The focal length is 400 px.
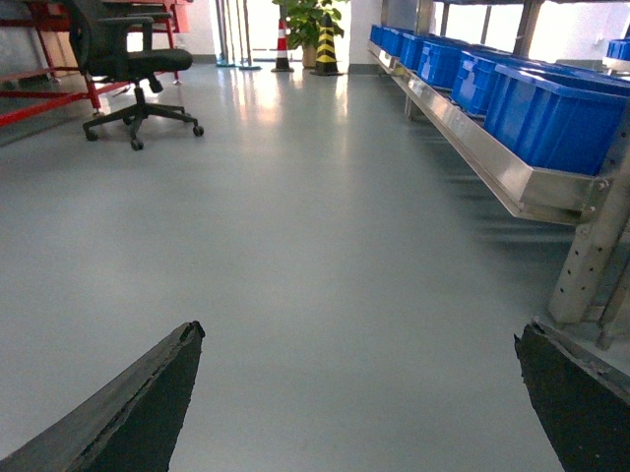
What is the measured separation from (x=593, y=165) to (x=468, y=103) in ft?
1.894

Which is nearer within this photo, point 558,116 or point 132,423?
point 132,423

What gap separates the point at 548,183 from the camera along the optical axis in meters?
0.785

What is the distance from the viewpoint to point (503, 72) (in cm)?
97.7

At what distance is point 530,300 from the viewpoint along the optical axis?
1.026 meters

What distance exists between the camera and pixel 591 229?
0.787m

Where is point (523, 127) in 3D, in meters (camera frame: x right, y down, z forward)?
(0.450, -0.262, 0.877)

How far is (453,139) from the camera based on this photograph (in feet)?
4.093

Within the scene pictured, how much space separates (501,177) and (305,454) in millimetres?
708

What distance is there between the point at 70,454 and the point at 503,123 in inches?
43.64

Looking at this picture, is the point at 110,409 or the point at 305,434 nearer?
the point at 110,409

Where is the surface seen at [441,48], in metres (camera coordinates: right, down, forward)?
(0.473, -0.771, 1.545)

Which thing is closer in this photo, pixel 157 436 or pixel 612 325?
pixel 157 436

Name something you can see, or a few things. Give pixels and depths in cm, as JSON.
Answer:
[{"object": "steel rack", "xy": [492, 161], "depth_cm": 94.8}]

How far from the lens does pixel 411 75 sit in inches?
74.29

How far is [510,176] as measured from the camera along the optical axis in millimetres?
861

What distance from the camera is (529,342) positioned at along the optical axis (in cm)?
9.4

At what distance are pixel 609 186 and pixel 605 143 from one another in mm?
104
